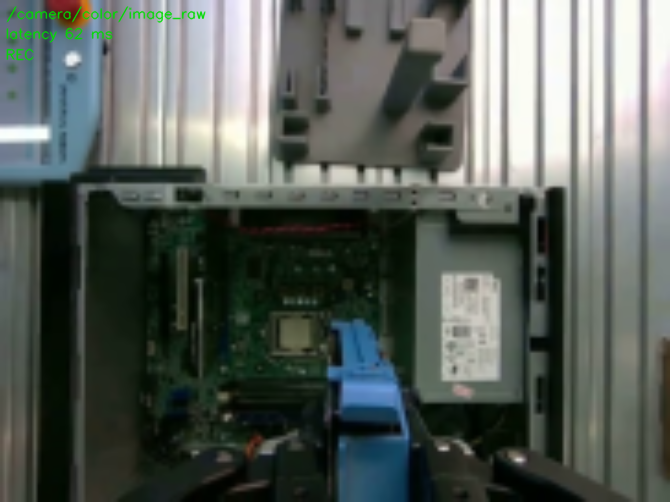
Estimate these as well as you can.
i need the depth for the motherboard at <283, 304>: 17.1 inches.
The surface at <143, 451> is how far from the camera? 17.0 inches.
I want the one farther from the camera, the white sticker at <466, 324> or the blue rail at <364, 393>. The white sticker.
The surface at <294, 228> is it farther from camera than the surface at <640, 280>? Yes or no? No.
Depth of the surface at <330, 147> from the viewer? 17.6 inches.
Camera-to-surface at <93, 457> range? 12.0 inches.
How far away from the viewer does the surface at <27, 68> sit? 16.3 inches.
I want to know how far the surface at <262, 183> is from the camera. 17.7 inches.
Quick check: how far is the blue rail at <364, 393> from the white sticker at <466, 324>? 7.3 inches.
